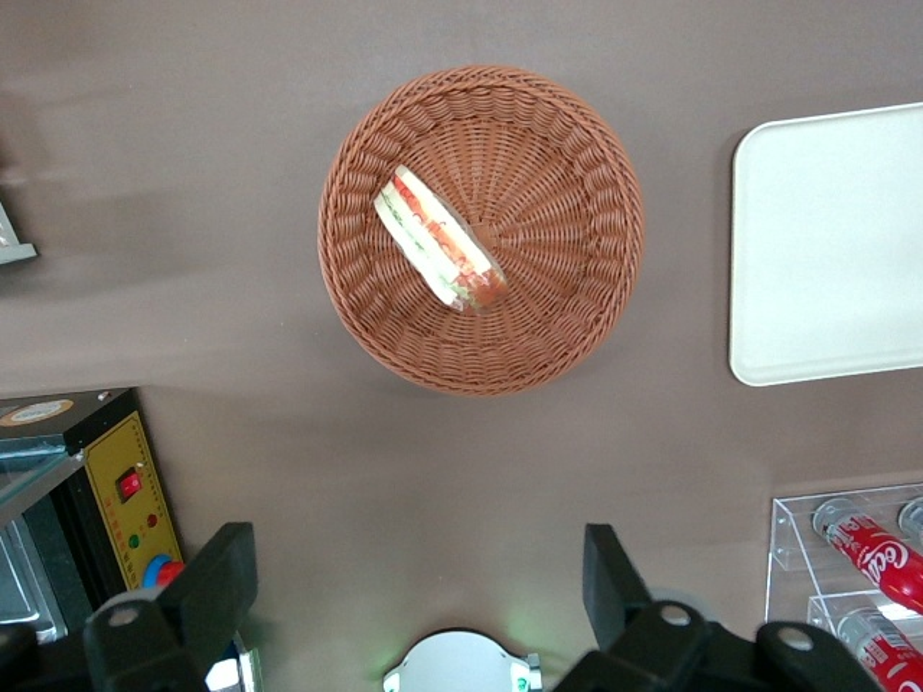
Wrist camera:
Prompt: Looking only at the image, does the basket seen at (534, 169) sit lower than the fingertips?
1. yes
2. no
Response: 2

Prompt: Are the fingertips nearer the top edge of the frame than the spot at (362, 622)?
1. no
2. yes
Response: 2

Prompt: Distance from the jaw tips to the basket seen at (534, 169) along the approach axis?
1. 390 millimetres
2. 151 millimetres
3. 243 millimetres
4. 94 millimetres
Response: 1

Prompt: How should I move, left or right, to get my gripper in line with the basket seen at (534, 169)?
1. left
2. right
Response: 2

